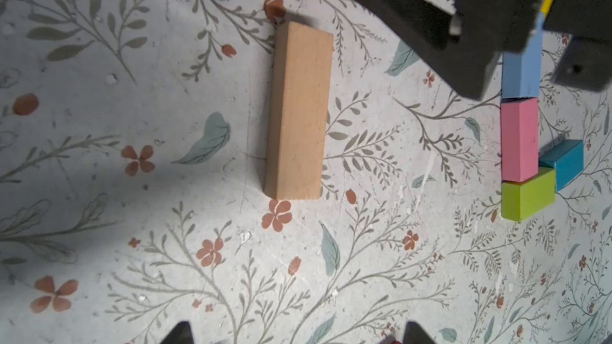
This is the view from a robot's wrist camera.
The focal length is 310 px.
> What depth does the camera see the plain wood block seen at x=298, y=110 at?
5.5 inches
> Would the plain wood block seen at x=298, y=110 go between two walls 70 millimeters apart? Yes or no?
yes
